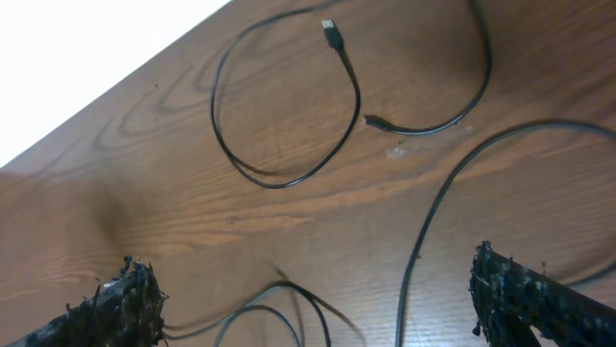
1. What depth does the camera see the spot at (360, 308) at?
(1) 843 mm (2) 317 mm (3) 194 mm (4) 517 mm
(2)
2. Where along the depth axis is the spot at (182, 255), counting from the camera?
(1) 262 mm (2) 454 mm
(2)
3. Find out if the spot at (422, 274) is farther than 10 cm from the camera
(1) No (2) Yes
(2)
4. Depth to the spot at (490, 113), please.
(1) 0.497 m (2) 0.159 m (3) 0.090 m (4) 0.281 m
(4)
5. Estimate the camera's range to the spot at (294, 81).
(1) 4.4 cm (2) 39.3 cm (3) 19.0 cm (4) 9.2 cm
(2)
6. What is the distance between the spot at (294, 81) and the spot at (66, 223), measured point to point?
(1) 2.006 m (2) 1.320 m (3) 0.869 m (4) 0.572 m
(4)
